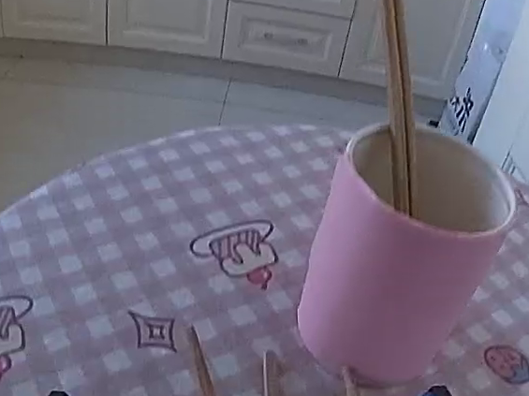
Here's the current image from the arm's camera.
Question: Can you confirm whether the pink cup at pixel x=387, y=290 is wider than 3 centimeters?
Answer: Yes.

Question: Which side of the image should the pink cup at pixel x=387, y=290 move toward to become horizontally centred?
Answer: Left.

